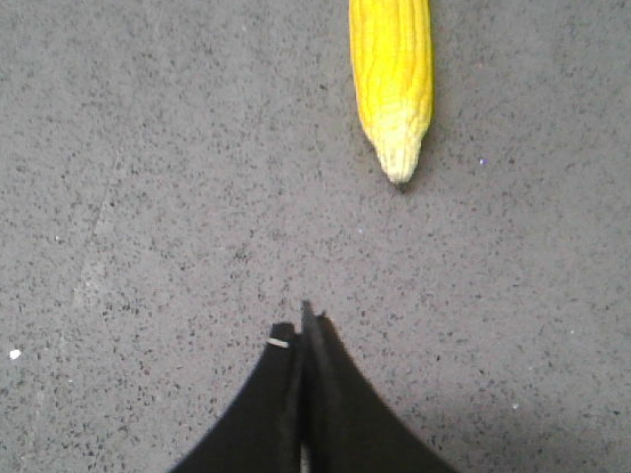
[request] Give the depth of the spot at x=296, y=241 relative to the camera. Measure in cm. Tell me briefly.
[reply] Along the camera's viewing axis, the spot at x=296, y=241 is 30.9 cm out.
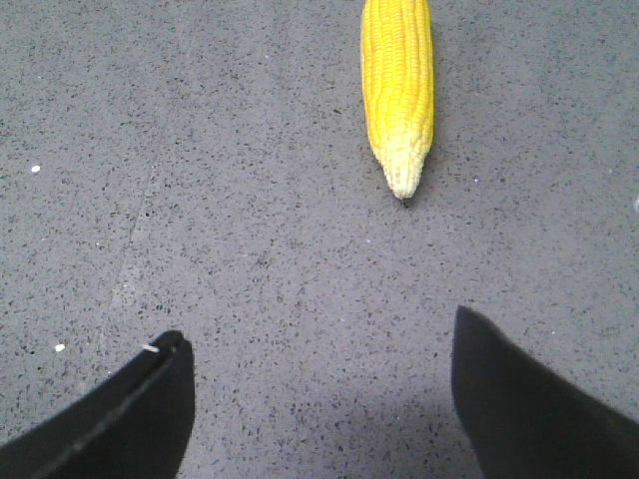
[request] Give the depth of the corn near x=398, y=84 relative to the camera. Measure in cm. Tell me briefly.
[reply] Along the camera's viewing axis, the corn near x=398, y=84 is 31.6 cm out.
